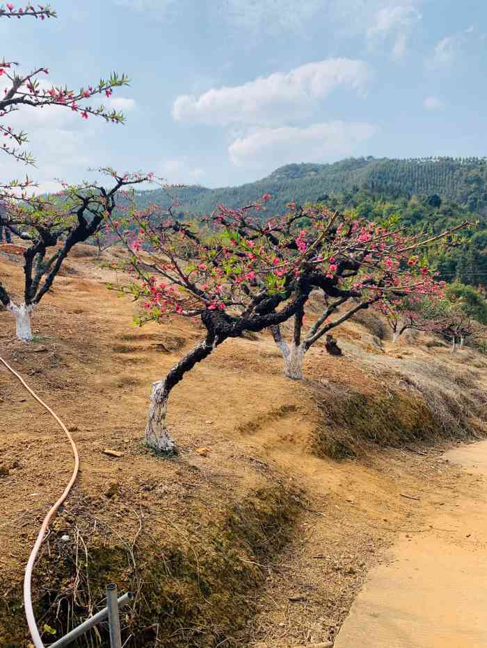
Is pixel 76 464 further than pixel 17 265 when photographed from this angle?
No

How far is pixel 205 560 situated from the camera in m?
3.97

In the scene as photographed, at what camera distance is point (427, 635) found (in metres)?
3.85

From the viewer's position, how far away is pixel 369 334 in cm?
2408

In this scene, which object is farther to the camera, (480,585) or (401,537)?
(401,537)

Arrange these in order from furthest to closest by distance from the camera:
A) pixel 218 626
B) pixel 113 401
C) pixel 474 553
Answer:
1. pixel 113 401
2. pixel 474 553
3. pixel 218 626

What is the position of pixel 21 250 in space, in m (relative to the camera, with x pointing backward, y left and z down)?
(-20.91, 10.57, -3.51)

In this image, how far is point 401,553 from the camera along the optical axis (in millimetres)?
5199

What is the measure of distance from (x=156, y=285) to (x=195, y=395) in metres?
3.25

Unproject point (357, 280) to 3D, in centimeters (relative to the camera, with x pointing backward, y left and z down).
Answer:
(-966, -250, -95)

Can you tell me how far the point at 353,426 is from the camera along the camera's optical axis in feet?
30.4

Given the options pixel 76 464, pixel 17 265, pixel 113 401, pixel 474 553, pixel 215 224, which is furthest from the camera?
pixel 17 265

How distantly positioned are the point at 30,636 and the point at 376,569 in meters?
3.49

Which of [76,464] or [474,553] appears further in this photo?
[474,553]

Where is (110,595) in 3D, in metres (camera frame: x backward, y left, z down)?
(-2.08, 0.63, 1.29)

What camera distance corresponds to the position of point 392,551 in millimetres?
5227

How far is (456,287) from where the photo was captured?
42.4 m

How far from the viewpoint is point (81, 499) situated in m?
3.95

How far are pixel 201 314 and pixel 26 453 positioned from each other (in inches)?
101

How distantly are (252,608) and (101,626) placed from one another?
55.5 inches

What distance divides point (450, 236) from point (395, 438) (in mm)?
5516

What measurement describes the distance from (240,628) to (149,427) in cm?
251

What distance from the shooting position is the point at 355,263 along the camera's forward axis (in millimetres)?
7707
